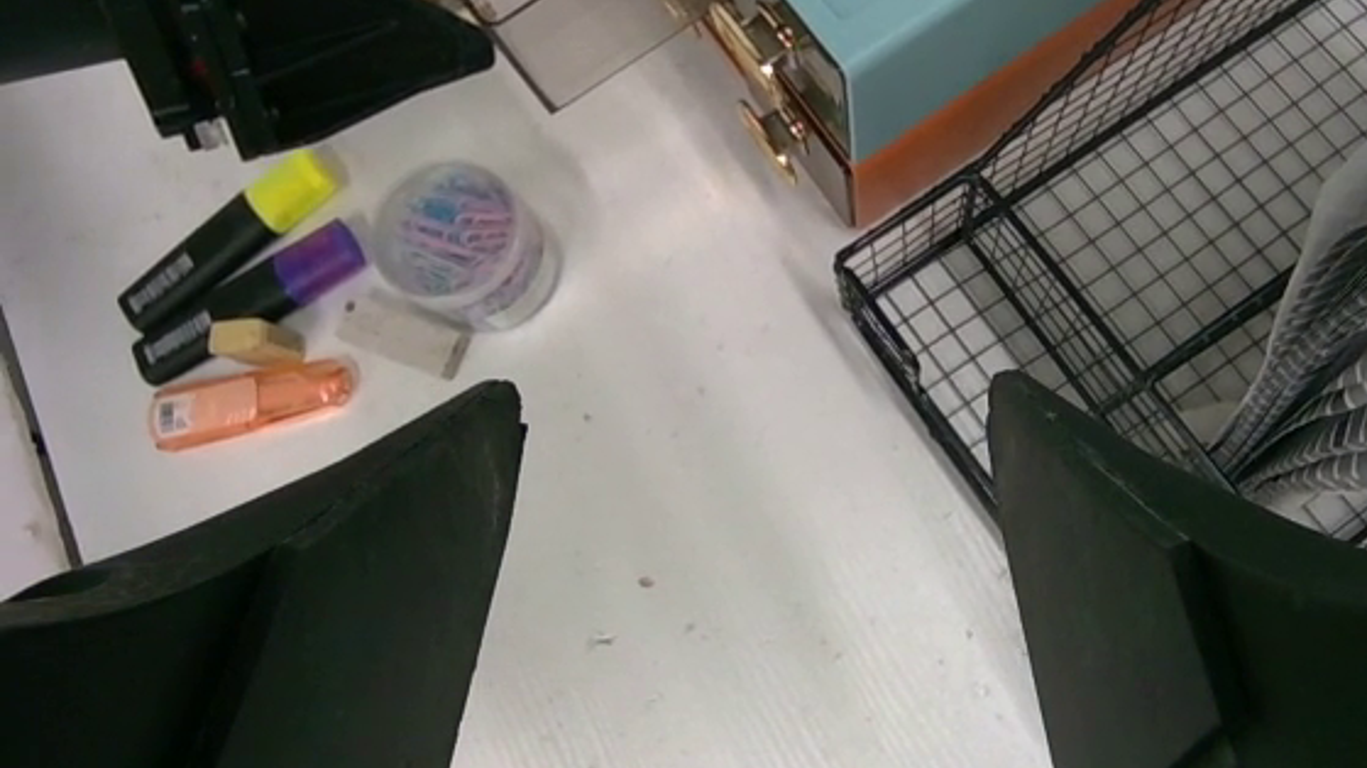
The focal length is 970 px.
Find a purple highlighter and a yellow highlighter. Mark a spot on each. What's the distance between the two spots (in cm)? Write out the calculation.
Purple highlighter: at (306, 267), depth ≈ 41.3 cm
Yellow highlighter: at (302, 182), depth ≈ 42.5 cm
Difference across the image ≈ 3.9 cm
Depth difference = 42.5 - 41.3 = 1.2 cm
Total distance = sqrt(difference across the image^2 + depth difference^2) = sqrt(3.9^2 + 1.2^2) = 4.1 cm
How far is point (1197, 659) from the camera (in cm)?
7.3
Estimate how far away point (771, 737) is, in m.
0.360
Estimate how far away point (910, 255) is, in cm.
40.3
